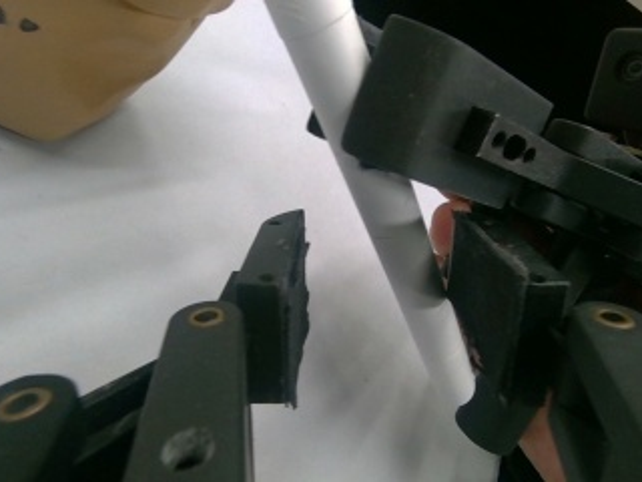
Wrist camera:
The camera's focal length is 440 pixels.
Determine the distance from the spot at x=388, y=205 to the spot at x=346, y=396.
[1] 284 millimeters
[2] 188 millimeters
[3] 429 millimeters
[4] 124 millimeters
=> [4]
Find the depth of the spot at x=388, y=205.
[1] 91 millimeters
[2] 48 millimeters
[3] 25 millimeters
=> [1]
How far off is the spot at x=566, y=372 from whoever took this picture?
[1] 10 millimeters
[2] 19 millimeters
[3] 36 millimeters
[4] 68 millimeters
=> [4]
Depth of the spot at x=540, y=193 from the viewer?
[1] 46 millimeters
[2] 90 millimeters
[3] 176 millimeters
=> [2]
depth from camera for the spot at x=346, y=396
[1] 190 millimeters
[2] 790 millimeters
[3] 387 millimeters
=> [1]
